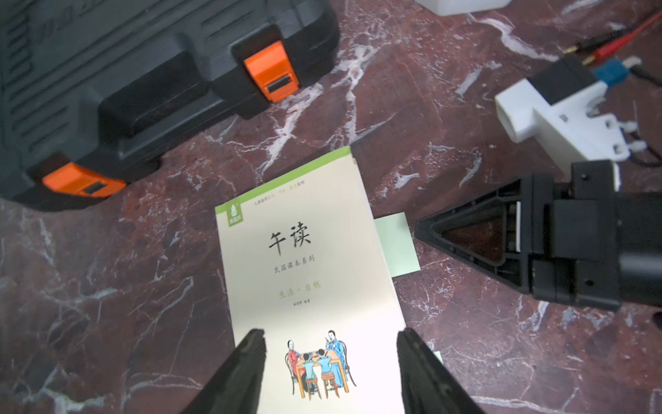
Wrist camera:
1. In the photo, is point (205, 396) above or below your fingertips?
Below
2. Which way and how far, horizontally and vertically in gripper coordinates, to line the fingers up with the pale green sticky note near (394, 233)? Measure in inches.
Right by 2.4in; down by 1.3in
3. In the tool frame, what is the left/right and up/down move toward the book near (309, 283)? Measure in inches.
Left by 0.8in; down by 3.0in
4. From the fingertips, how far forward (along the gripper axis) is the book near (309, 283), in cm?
10.6cm
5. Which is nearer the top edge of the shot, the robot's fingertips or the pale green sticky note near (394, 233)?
The pale green sticky note near (394, 233)
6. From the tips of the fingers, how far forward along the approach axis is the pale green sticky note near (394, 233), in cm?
12.2cm
